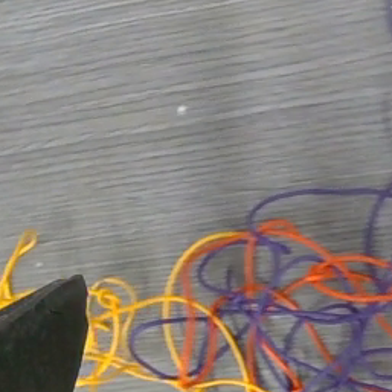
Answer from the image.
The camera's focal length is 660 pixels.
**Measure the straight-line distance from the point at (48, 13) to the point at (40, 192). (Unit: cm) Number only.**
7.6

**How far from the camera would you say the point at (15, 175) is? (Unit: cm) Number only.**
29.8

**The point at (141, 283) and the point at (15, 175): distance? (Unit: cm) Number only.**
7.2

